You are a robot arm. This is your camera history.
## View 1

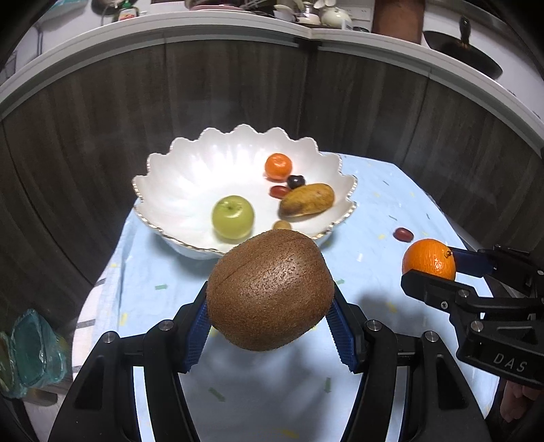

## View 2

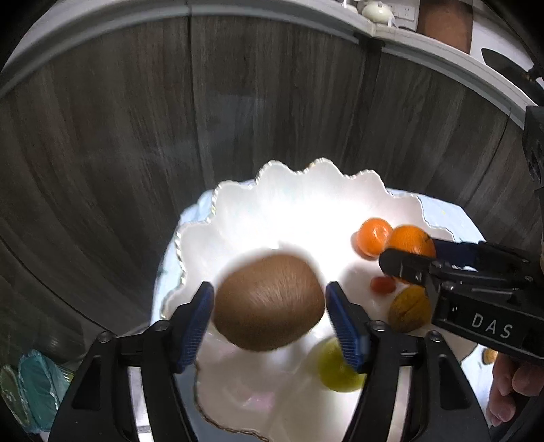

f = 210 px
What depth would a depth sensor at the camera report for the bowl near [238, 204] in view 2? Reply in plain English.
The z-distance from the camera to the bowl near [238, 204] in view 2 is 19.6 centimetres.

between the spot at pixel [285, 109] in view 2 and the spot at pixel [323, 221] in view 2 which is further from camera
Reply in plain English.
Seen from the camera, of the spot at pixel [285, 109] in view 2 and the spot at pixel [323, 221] in view 2 the further one is the spot at pixel [285, 109] in view 2.

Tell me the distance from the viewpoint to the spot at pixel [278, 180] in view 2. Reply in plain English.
The spot at pixel [278, 180] in view 2 has a depth from the camera of 21.9 centimetres.

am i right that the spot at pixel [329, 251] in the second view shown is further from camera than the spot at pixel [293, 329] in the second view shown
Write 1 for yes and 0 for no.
1

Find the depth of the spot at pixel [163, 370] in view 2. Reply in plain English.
From where the picture was taken, the spot at pixel [163, 370] in view 2 is about 4.8 centimetres away.

